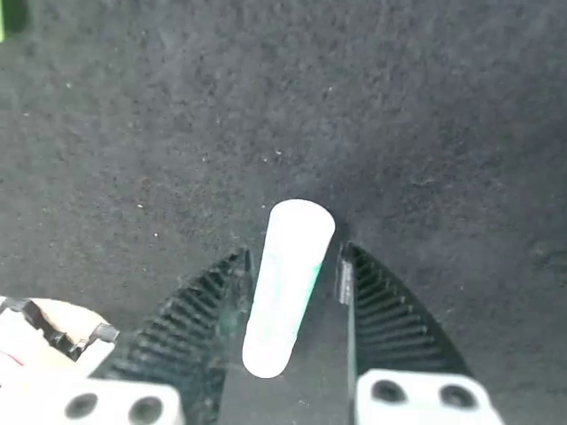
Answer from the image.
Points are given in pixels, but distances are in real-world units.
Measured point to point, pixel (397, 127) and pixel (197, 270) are 3.8 inches apart.
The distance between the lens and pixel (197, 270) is 6.4 inches.
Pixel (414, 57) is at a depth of 3.8 inches.
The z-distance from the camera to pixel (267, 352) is 5.6 inches.
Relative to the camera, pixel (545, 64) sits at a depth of 3.6 inches.
